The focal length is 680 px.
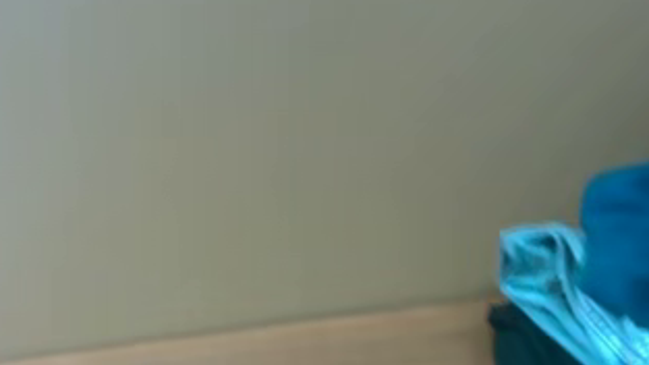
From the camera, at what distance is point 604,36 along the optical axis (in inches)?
20.97

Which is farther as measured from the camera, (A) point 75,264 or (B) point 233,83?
(A) point 75,264

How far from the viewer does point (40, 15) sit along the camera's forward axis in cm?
59.0

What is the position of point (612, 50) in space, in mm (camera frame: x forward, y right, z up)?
(536, 235, 107)

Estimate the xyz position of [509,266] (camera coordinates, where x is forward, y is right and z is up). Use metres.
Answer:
(0.518, 0.147, -0.066)

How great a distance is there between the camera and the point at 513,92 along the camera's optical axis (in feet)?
1.830

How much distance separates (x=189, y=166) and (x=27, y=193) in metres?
0.157

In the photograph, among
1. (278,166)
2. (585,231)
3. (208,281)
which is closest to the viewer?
(585,231)

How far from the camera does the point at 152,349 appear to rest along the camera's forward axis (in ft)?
2.184

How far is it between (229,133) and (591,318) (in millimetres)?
340

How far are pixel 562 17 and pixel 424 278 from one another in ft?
0.850

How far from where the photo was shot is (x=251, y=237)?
63.3 cm

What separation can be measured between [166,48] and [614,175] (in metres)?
0.373

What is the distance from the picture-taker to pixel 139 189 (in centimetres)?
63.2

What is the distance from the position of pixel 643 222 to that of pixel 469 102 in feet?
0.617

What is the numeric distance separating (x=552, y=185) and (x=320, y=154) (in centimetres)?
20.6

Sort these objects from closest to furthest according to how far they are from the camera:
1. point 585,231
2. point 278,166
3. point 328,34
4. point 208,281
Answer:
point 585,231
point 328,34
point 278,166
point 208,281

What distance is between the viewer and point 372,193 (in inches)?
23.77

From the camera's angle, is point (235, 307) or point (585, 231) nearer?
point (585, 231)

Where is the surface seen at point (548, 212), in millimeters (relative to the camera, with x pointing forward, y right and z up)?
(588, 202, -27)

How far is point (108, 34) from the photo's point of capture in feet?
1.928

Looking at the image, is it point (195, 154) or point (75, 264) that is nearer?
point (195, 154)

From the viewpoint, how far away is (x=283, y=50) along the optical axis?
0.573m
